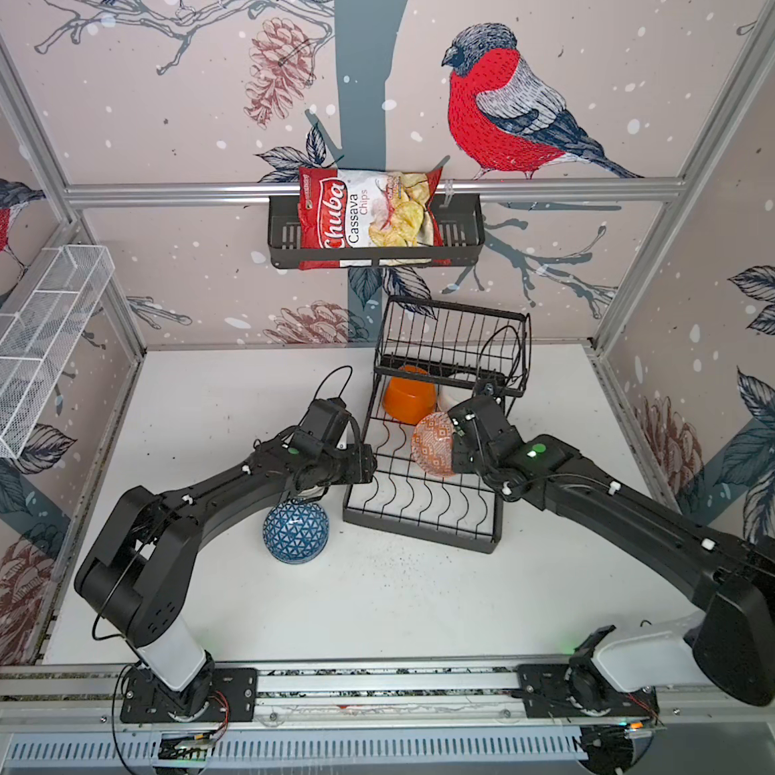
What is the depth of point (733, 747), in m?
0.72
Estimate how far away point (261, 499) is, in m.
0.59
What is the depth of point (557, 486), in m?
0.55
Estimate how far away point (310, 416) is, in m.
0.71
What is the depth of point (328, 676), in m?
0.78
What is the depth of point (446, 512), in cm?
91.9
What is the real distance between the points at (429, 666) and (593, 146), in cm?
96.6
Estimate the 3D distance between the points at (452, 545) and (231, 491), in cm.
49.9
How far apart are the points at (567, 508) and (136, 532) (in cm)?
47.0
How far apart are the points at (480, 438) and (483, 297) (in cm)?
63.0
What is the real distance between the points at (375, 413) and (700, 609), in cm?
69.1
